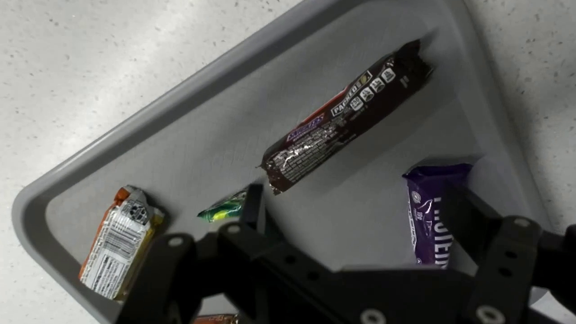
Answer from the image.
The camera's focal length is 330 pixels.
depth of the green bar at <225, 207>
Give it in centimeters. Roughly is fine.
27 centimeters

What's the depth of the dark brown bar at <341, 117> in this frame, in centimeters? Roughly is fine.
21 centimeters

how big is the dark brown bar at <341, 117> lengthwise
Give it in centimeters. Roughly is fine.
13 centimeters

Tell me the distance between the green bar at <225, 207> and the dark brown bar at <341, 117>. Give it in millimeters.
121 millimeters

